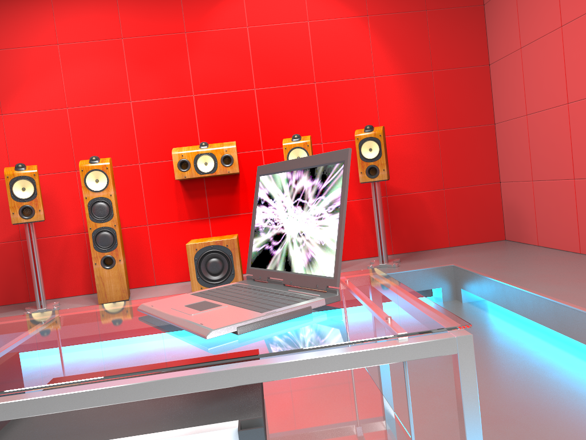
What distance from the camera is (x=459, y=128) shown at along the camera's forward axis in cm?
431

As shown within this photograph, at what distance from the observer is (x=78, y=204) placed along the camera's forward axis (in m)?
4.08

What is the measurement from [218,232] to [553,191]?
2550mm

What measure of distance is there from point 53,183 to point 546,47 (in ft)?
12.5

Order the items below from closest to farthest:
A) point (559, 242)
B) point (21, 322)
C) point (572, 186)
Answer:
point (21, 322) → point (572, 186) → point (559, 242)

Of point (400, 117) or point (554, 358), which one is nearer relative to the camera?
point (554, 358)

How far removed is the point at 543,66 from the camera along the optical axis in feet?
11.7

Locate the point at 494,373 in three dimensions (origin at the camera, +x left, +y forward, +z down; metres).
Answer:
(-0.89, 2.23, 0.68)

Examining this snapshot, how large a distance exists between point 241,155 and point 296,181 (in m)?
3.14

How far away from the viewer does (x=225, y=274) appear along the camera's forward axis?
11.8 ft

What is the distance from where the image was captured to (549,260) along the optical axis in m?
3.31

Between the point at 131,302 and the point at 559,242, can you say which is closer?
the point at 131,302

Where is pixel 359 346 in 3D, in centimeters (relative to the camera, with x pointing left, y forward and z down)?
(-10, 73, 18)

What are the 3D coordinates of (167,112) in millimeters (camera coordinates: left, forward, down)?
(1010, 4098, -871)

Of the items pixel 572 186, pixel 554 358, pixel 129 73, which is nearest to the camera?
pixel 554 358

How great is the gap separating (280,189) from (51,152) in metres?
3.50

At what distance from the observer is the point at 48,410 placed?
2.24ft

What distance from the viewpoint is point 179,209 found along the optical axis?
163 inches

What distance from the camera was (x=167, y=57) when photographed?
13.4ft

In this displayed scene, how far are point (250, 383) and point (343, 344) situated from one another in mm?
140

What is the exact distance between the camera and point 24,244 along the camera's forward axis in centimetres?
406

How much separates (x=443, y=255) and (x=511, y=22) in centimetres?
186
